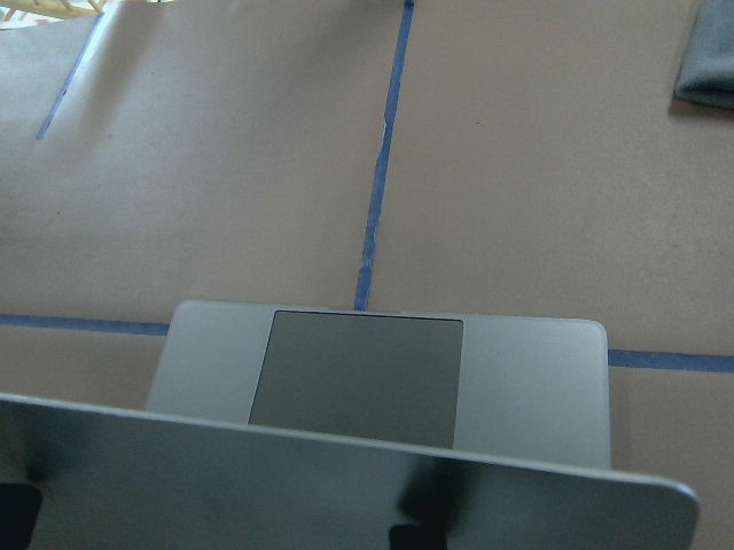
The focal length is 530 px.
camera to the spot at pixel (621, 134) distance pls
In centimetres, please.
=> That's 38.2 cm.
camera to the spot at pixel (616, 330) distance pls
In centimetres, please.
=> That's 32.2 cm.
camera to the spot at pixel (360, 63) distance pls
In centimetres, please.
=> That's 49.1 cm.
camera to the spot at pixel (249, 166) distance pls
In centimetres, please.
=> That's 47.1 cm.
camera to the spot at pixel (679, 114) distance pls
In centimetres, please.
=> That's 37.6 cm.
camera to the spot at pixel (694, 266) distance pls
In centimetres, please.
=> That's 32.6 cm.
